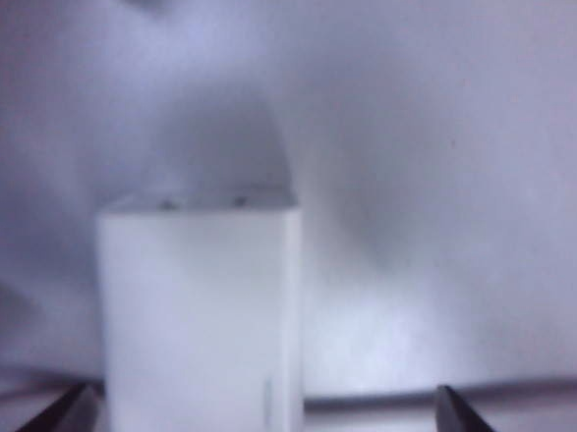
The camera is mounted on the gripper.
1. Which is the more distant of the spot at pixel (559, 362) and the spot at pixel (112, 67)?
spot at pixel (559, 362)
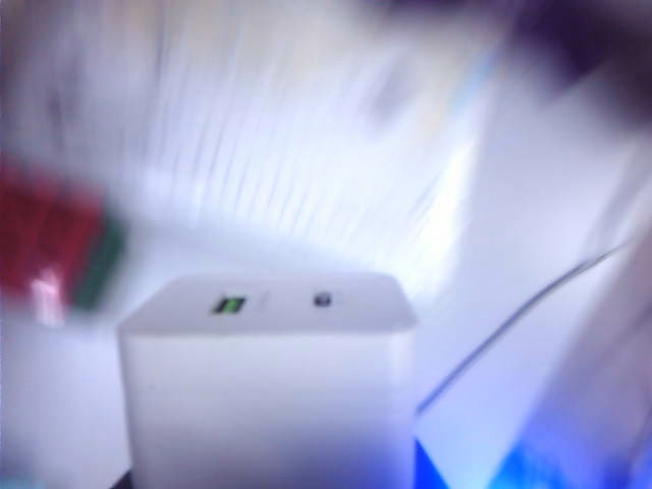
2. Which is the more distant of the spot at pixel (414, 58) and the spot at pixel (165, 247)?
spot at pixel (414, 58)
